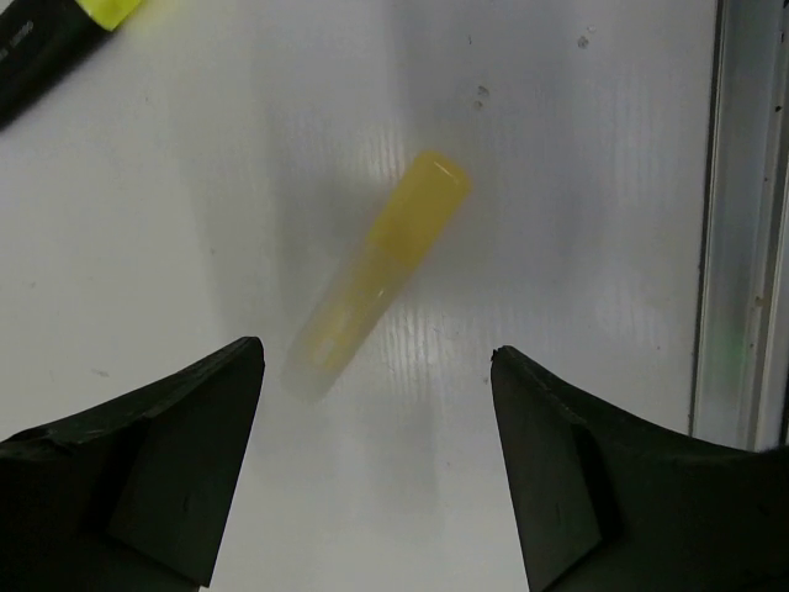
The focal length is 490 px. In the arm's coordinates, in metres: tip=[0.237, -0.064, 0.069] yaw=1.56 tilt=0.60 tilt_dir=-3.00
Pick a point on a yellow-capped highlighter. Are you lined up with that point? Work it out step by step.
Yellow-capped highlighter: pixel (432, 190)
Spot straight below the gripper: (395, 298)
Error right in the picture ≈ 0.015 m
Error up in the picture ≈ 0.045 m
Picture right, in the arm's axes = (cos(yaw), sin(yaw)) = (cos(1.56), sin(1.56)) = (0.011, 1.000)
Picture up, in the arm's axes = (-sin(yaw), cos(yaw)) = (-1.000, 0.011)
Move = error right * picture right + error up * picture up = 0.015 * (0.011, 1.000) + 0.045 * (-1.000, 0.011) = (-0.045, 0.015) m
Goal = tip + move = (0.237, -0.064) + (-0.045, 0.015) = (0.192, -0.049) m
Distance to move = sqrt((-0.045)^2 + 0.015^2) = 0.047 m
Lined up (within 0.02 m)? 0.047 >= 0.02, so no
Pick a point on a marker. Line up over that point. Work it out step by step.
Marker: pixel (47, 36)
Spot straight below the gripper: (395, 298)
Error right in the picture ≈ -0.124 m
Error up in the picture ≈ 0.100 m
Picture right, in the arm's axes = (cos(yaw), sin(yaw)) = (cos(1.56), sin(1.56)) = (0.011, 1.000)
Picture up, in the arm's axes = (-sin(yaw), cos(yaw)) = (-1.000, 0.011)
Move = error right * picture right + error up * picture up = -0.124 * (0.011, 1.000) + 0.100 * (-1.000, 0.011) = (-0.101, -0.123) m
Goal = tip + move = (0.237, -0.064) + (-0.101, -0.123) = (0.136, -0.187) m
Distance to move = sqrt((-0.101)^2 + (-0.123)^2) = 0.159 m
Lined up already (within 0.02 m)? 0.159 >= 0.02, so no
